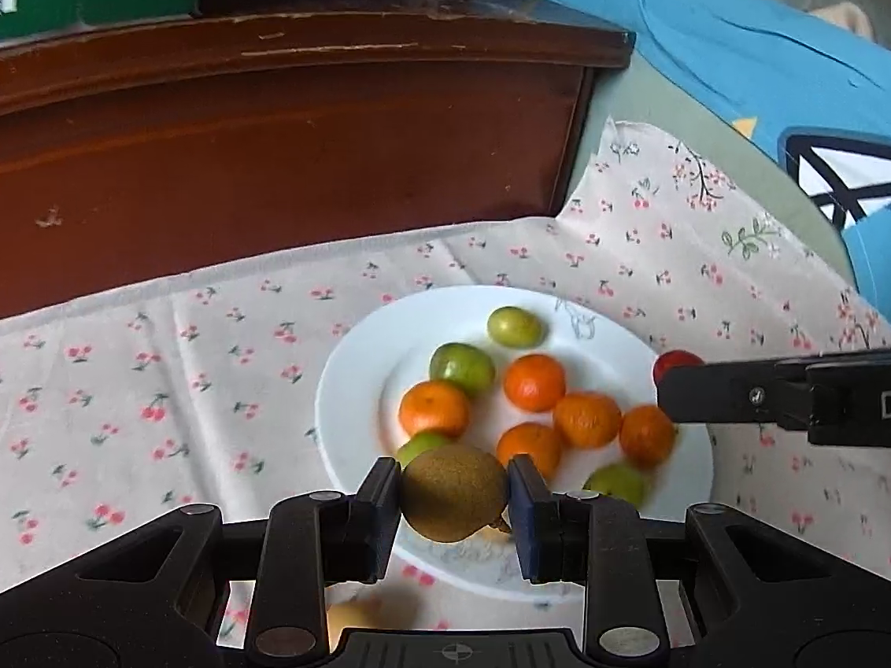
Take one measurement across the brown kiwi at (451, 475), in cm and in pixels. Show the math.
Real size ~ 2.6 cm
Endpoints: (448, 437), (458, 540)
Apparent size = sqrt((458 - 448)**2 + (540 - 437)**2) = 103 px
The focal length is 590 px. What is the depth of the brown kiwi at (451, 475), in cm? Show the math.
Distance = focal length * real size / apparent size = 590 * 2.6 / 103 = 14.9 cm
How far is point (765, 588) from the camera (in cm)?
6.5
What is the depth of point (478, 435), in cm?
28.7
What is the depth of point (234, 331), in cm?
31.8
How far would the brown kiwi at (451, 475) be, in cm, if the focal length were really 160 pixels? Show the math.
Distance = focal length * real size / apparent size = 160 * 2.6 / 103 = 4.0 cm
